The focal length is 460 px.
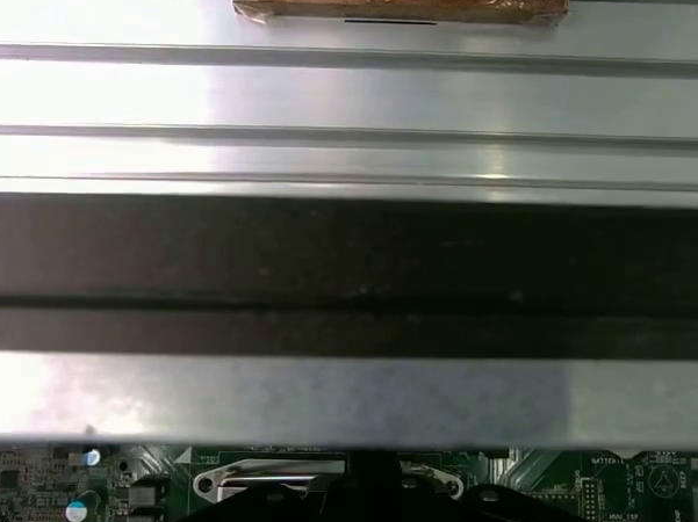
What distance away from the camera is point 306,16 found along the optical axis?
222 millimetres

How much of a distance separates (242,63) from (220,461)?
0.582 ft

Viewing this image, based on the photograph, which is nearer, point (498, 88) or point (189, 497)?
point (189, 497)

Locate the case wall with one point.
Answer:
[347, 273]

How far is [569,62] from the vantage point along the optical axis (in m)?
0.23

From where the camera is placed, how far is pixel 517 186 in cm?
22.1

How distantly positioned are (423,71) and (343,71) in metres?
0.04

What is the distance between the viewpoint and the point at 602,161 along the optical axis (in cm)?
22.2

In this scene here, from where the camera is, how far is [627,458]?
18.1cm

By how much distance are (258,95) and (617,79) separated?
17.4 centimetres

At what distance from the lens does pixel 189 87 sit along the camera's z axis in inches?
8.55

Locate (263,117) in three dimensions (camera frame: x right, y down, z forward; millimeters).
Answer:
(-40, -67, 217)

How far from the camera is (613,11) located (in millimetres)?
228

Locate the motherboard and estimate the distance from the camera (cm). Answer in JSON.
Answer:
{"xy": [43, 486], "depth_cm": 17.1}

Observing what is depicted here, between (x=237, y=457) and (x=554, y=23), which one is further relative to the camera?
(x=554, y=23)

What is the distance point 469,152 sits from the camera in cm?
22.0

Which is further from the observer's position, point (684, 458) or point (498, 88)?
point (498, 88)

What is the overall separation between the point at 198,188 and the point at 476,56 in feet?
0.48

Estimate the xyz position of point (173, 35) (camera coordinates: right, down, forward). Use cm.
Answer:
(-8.4, -10.8, 21.9)
